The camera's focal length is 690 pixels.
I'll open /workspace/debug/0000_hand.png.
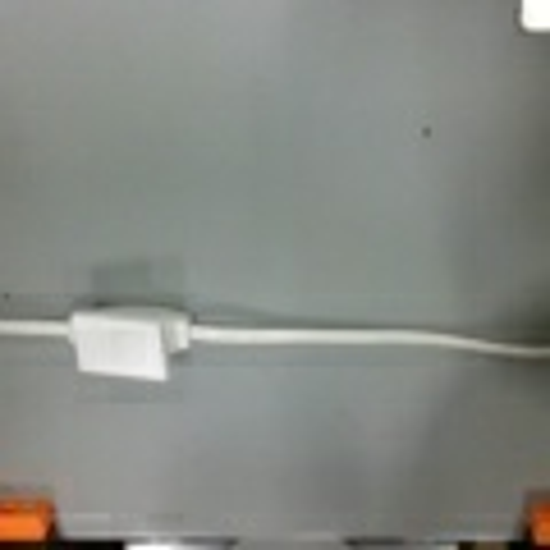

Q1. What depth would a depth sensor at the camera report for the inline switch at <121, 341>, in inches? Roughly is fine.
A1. About 13 in.

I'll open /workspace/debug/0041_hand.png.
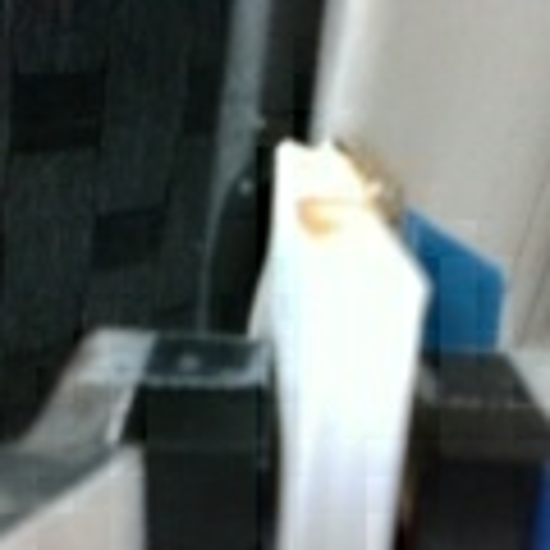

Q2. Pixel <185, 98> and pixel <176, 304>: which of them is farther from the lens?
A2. Pixel <176, 304>.

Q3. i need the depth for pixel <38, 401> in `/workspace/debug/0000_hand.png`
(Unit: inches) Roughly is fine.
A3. Depth: 14 in.

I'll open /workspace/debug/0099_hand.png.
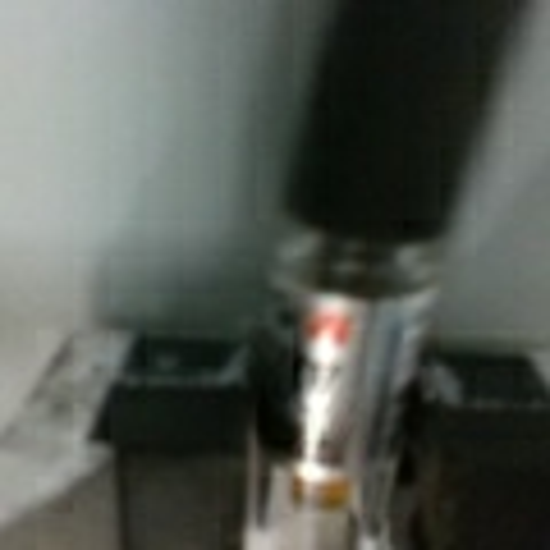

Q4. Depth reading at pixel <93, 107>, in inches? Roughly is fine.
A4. Looks like 2 in.

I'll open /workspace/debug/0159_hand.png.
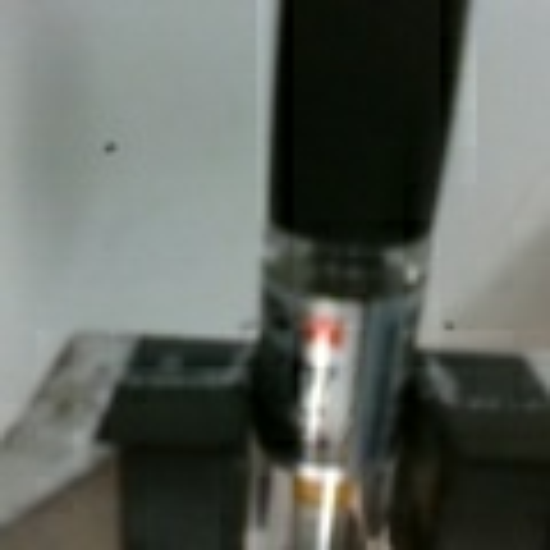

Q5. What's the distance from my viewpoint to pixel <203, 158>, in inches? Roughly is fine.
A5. Close to 8 in.

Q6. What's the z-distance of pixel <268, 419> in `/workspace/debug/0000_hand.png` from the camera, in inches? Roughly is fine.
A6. I'd say 14 in.

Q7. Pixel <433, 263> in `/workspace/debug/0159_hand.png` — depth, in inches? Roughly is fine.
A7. I'd say 9 in.

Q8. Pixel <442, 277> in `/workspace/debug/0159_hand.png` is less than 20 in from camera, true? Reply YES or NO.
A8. YES

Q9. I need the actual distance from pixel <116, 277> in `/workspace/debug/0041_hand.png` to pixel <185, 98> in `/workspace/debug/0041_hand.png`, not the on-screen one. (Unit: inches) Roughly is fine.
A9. I get 3 in.

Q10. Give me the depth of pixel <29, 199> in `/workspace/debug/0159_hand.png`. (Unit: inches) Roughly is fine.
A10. Somewhere near 8 in.

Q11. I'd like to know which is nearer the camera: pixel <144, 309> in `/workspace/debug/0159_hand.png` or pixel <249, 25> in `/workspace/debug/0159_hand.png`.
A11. Going with pixel <249, 25> in `/workspace/debug/0159_hand.png`.

